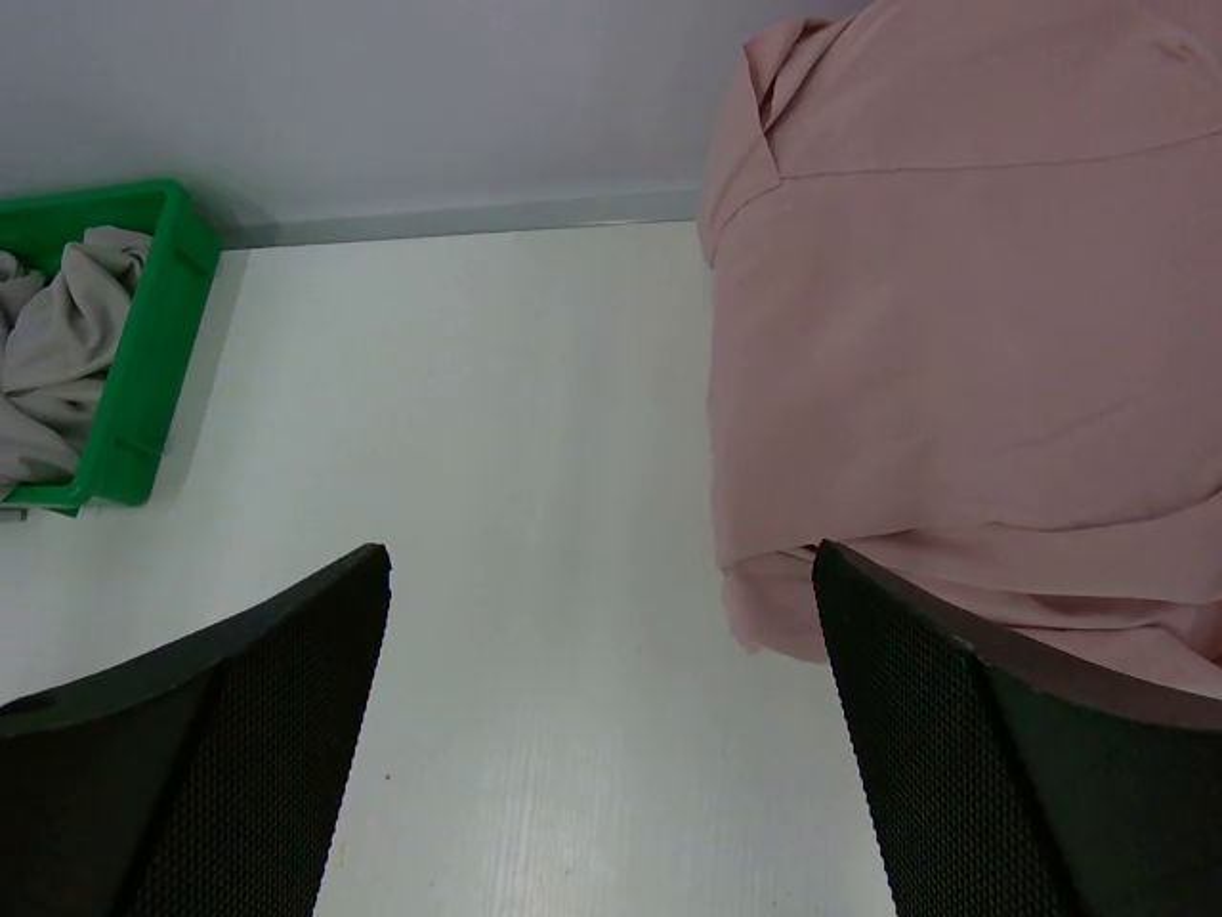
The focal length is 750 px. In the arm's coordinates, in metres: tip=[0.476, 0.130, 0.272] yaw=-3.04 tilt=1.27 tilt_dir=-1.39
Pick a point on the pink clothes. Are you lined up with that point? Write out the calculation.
Pink clothes: pixel (955, 344)
Going straight down, the gripper lands at: (728, 689)
Offset right in the picture ≈ 0.100 m
Offset up in the picture ≈ 0.095 m
Picture right, in the arm's axes = (cos(yaw), sin(yaw)) = (cos(-3.04), sin(-3.04)) = (-0.995, -0.101)
Picture up, in the arm's axes = (-sin(yaw), cos(yaw)) = (0.101, -0.995)
Move = offset right × picture right + offset up × picture up = 0.100 × (-0.995, -0.101) + 0.095 × (0.101, -0.995) = (-0.090, -0.105) m
New position = tip + move = (0.476, 0.130) + (-0.090, -0.105) = (0.386, 0.025) m
Distance to move = √((-0.090)² + (-0.105)²) = 0.138 m
Lined up (within 0.02 m)? 0.138 ≥ 0.02, so no
